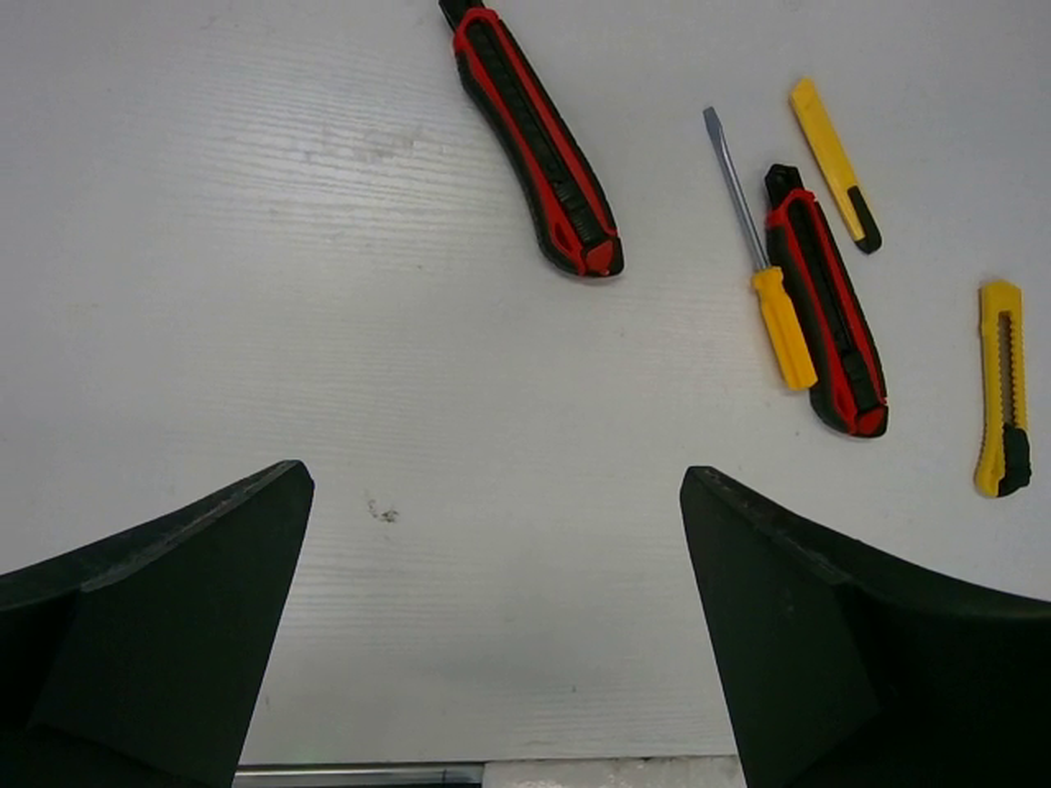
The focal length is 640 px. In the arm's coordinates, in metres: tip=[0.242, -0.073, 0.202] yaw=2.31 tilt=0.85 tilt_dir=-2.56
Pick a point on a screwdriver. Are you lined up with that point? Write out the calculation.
Screwdriver: at (779, 312)
Where the gripper would land, going straight down: (447, 420)
Offset right in the image ≈ 0.176 m
Offset up in the image ≈ 0.058 m
Image right, in the arm's axes = (cos(yaw), sin(yaw)) = (cos(2.31), sin(2.31)) = (-0.674, 0.739)
Image up, in the arm's axes = (-sin(yaw), cos(yaw)) = (-0.739, -0.674)
Move = offset right × image right + offset up × image up = 0.176 × (-0.674, 0.739) + 0.058 × (-0.739, -0.674) = (-0.161, 0.091) m
New position = tip + move = (0.242, -0.073) + (-0.161, 0.091) = (0.081, 0.018) m
Length of the move = √((-0.161)² + 0.091²) = 0.185 m
Lined up (within 0.02 m)? 0.185 ≥ 0.02, so no
